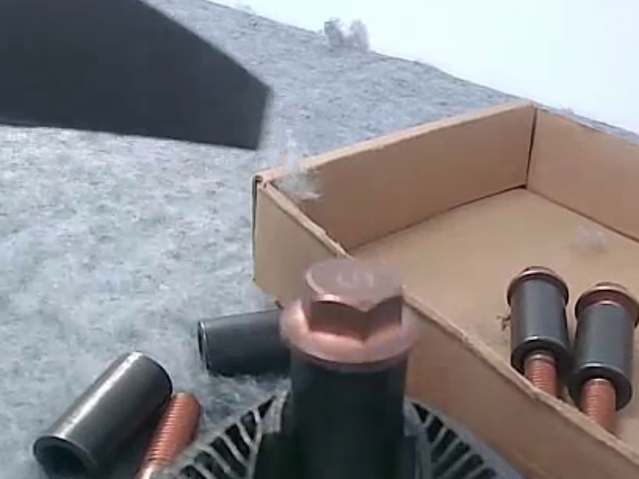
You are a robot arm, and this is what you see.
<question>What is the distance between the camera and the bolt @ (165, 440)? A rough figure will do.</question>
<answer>0.18m</answer>
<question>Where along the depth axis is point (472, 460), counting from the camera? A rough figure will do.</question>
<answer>0.10m</answer>
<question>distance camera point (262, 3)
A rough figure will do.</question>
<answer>0.55m</answer>
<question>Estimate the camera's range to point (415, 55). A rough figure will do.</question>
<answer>0.49m</answer>
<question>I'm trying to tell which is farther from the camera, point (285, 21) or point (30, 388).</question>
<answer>point (285, 21)</answer>
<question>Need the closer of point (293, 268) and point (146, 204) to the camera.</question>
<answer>point (293, 268)</answer>
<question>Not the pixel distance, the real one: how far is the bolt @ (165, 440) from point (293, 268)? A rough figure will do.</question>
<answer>0.07m</answer>
